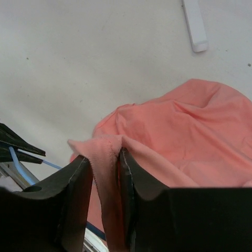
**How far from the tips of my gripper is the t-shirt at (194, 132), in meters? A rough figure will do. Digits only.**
0.31

